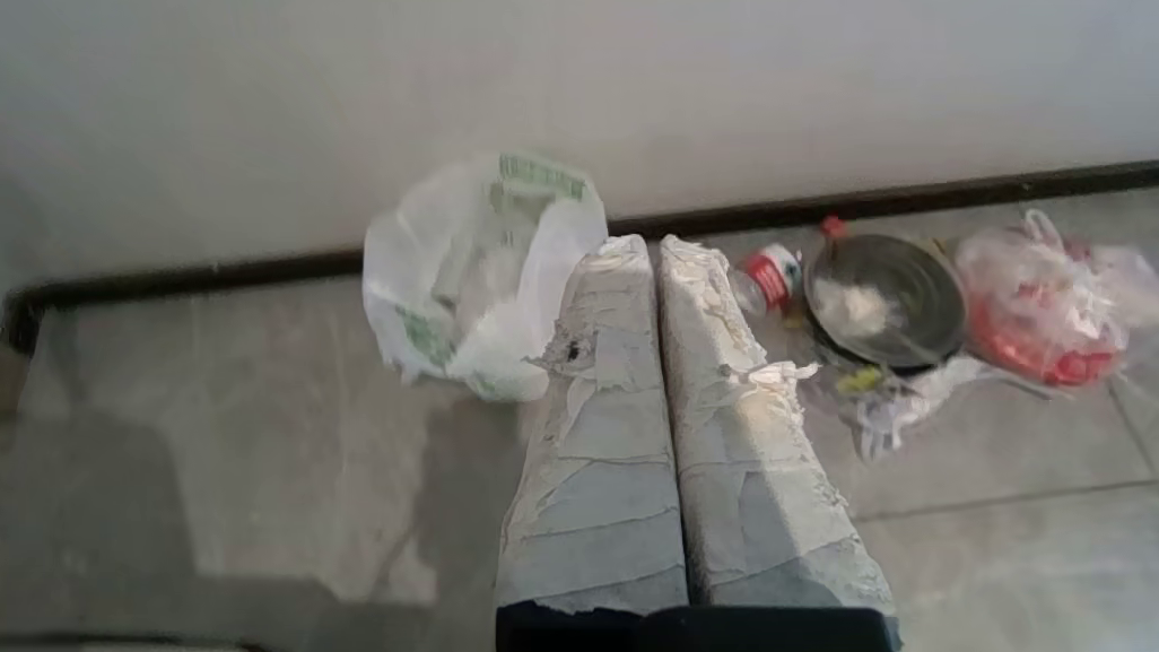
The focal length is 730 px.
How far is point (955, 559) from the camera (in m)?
0.72
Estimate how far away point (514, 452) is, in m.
0.79
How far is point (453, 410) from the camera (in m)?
0.81
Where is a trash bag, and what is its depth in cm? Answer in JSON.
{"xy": [472, 267], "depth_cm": 72.6}
